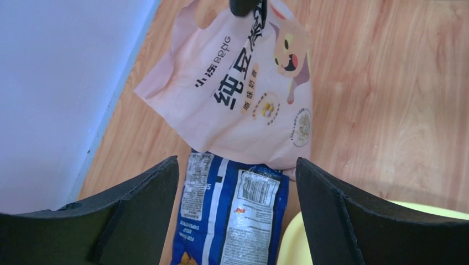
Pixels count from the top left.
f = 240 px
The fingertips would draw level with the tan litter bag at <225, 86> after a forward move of 9.2 centimetres.
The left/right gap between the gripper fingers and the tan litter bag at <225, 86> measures 1.1 centimetres left.
